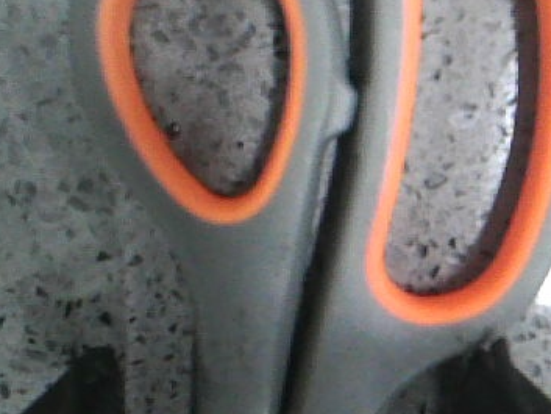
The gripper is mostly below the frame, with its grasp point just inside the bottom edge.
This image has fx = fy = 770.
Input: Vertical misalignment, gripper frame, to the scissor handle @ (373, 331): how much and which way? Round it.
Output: Up: 1 centimetre
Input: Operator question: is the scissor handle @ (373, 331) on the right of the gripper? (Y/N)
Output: Y
